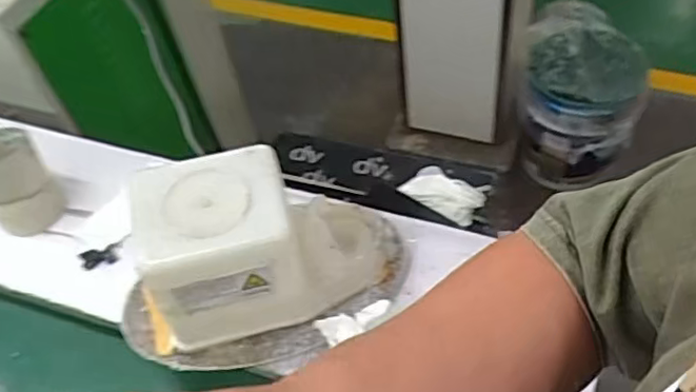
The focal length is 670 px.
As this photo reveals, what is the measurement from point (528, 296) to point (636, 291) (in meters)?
0.055

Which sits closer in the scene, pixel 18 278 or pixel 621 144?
pixel 18 278

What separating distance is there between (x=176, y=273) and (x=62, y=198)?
1.312ft

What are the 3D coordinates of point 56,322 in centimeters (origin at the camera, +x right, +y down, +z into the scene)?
(-37.6, 16.7, 89.1)

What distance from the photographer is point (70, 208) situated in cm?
97.7

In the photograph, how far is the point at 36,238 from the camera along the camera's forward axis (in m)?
0.921

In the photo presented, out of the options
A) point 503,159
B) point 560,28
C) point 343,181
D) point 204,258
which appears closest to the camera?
point 204,258

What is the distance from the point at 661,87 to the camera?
5.927 feet

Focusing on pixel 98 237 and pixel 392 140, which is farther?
pixel 392 140

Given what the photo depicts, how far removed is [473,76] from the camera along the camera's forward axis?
5.682 ft

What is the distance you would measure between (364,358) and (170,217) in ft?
1.457

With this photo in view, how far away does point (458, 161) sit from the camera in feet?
5.874

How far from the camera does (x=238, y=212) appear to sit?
668 millimetres

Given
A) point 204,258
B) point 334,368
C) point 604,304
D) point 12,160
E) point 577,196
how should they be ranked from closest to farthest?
point 334,368 → point 604,304 → point 577,196 → point 204,258 → point 12,160

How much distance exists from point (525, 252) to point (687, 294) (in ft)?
0.342

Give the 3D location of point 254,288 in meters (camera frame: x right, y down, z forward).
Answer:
(-0.094, 0.095, 0.686)

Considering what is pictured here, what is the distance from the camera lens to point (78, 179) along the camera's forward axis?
38.65 inches

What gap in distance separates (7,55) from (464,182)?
76.1 centimetres

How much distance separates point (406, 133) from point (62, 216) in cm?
109.9

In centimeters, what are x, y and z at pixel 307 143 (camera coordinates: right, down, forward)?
(-6.2, -8.2, 110.8)

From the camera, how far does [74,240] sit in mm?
906

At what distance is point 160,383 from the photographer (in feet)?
2.751

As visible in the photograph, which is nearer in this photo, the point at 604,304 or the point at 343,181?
the point at 604,304
